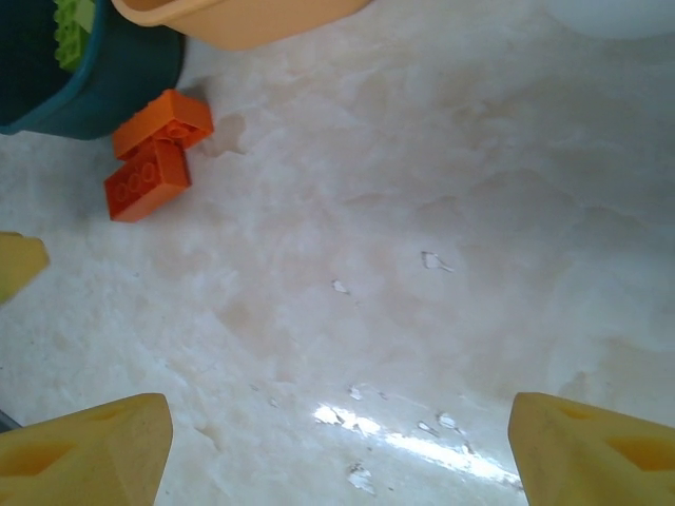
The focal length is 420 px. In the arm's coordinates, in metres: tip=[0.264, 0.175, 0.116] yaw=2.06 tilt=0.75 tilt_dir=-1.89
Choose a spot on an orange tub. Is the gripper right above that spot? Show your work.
Orange tub: at (233, 25)
Where the gripper would land: (469, 350)
Offset right in the image ≈ -0.106 m
Offset up in the image ≈ 0.166 m
Image right, in the arm's axes = (cos(yaw), sin(yaw)) = (cos(2.06), sin(2.06)) = (-0.470, 0.883)
Image up, in the arm's axes = (-sin(yaw), cos(yaw)) = (-0.883, -0.470)
Move = offset right × image right + offset up × image up = -0.106 × (-0.470, 0.883) + 0.166 × (-0.883, -0.470) = (-0.097, -0.172) m
New position = tip + move = (0.264, 0.175) + (-0.097, -0.172) = (0.167, 0.003) m
Distance to move = √((-0.097)² + (-0.172)²) = 0.197 m
Lined up (within 0.02 m)? 0.197 ≥ 0.02, so no
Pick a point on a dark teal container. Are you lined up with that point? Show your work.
Dark teal container: at (132, 62)
Where the gripper would land: (469, 350)
Offset right in the image ≈ -0.187 m
Offset up in the image ≈ 0.168 m
Image right, in the arm's axes = (cos(yaw), sin(yaw)) = (cos(2.06), sin(2.06)) = (-0.470, 0.883)
Image up, in the arm's axes = (-sin(yaw), cos(yaw)) = (-0.883, -0.470)
Move = offset right × image right + offset up × image up = -0.187 × (-0.470, 0.883) + 0.168 × (-0.883, -0.470) = (-0.060, -0.244) m
New position = tip + move = (0.264, 0.175) + (-0.060, -0.244) = (0.204, -0.069) m
Distance to move = √((-0.060)² + (-0.244)²) = 0.251 m
Lined up (within 0.02 m)? 0.251 ≥ 0.02, so no
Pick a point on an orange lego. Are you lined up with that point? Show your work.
Orange lego: at (176, 118)
Where the gripper would land: (469, 350)
Offset right in the image ≈ -0.160 m
Offset up in the image ≈ 0.130 m
Image right, in the arm's axes = (cos(yaw), sin(yaw)) = (cos(2.06), sin(2.06)) = (-0.470, 0.883)
Image up, in the arm's axes = (-sin(yaw), cos(yaw)) = (-0.883, -0.470)
Move = offset right × image right + offset up × image up = -0.160 × (-0.470, 0.883) + 0.130 × (-0.883, -0.470) = (-0.040, -0.202) m
New position = tip + move = (0.264, 0.175) + (-0.040, -0.202) = (0.224, -0.027) m
Distance to move = √((-0.040)² + (-0.202)²) = 0.206 m
Lined up (within 0.02 m)? 0.206 ≥ 0.02, so no
